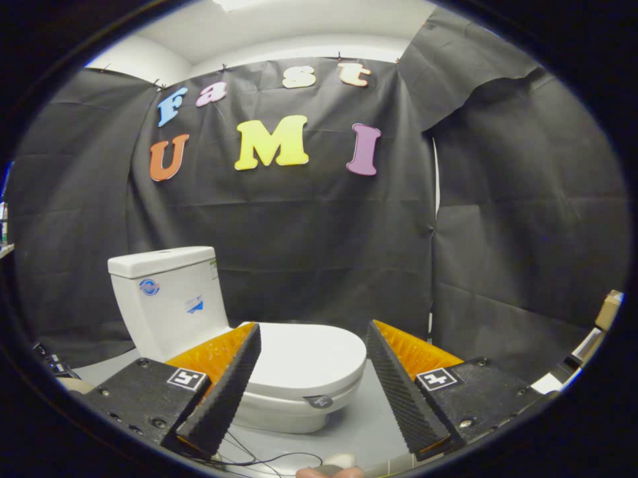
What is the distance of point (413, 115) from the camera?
849 millimetres

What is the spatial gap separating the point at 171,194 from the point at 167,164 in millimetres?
240

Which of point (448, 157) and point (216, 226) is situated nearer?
point (448, 157)

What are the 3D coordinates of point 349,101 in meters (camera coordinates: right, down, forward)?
(0.172, -0.880, 0.938)

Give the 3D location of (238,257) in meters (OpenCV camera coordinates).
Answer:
(-0.449, 0.121, 1.140)

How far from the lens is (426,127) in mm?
799

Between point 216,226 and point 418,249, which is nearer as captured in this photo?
point 418,249

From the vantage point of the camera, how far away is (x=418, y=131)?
33.24 inches

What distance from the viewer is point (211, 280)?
26.33 inches

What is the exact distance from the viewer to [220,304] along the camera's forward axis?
69.4cm

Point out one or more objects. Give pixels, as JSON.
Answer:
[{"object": "cardboard box", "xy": [609, 309]}, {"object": "grey floor", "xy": [361, 425]}, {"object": "bowl", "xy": [278, 415]}, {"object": "lid", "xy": [302, 358]}]

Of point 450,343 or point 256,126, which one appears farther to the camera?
point 256,126

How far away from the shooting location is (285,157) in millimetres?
1011

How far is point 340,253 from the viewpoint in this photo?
110.1 cm

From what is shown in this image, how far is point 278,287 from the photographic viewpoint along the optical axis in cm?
115.3

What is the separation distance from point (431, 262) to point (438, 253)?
8.2 centimetres

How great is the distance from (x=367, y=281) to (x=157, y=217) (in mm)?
1355

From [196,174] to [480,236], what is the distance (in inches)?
56.71
